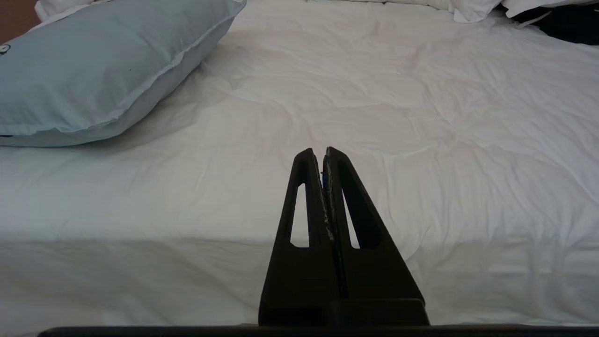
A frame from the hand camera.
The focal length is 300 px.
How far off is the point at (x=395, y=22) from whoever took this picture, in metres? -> 0.994
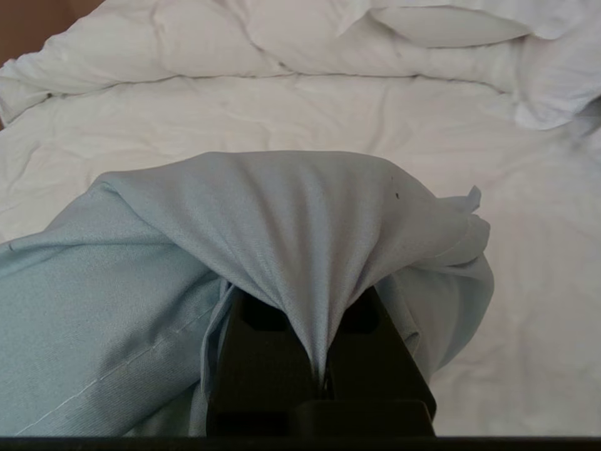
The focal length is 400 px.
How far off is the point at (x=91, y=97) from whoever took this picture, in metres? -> 1.152
